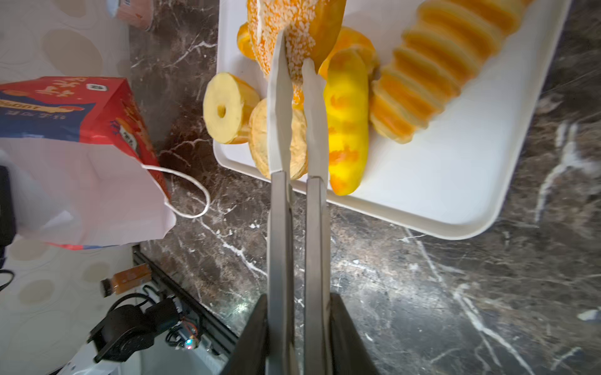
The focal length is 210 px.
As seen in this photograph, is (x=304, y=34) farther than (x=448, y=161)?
No

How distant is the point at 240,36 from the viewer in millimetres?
280

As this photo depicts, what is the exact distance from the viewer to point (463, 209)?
186 mm

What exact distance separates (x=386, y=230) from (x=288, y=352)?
0.630ft

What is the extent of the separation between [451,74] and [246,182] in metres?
0.288

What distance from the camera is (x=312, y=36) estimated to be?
0.114m

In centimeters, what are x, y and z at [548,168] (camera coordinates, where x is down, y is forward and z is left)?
(-1.2, 15.7, -18.6)

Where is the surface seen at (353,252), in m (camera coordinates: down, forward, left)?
(0.075, 0.253, -0.063)

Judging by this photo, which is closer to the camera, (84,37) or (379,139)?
(379,139)

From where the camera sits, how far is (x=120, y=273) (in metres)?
0.571

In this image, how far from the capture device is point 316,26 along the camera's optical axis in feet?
0.368

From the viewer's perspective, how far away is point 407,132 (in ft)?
0.581

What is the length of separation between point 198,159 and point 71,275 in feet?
1.760

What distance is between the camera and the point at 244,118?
0.274 m

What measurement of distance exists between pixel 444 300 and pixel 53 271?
0.867 metres

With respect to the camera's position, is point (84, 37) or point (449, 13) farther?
point (84, 37)

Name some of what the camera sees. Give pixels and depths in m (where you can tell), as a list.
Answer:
- speckled bun [302, 19]: 0.111 m
- tabletop [423, 292]: 0.214 m
- tray [439, 181]: 0.194 m
- ring bread [228, 110]

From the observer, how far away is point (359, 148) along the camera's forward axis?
0.197 meters
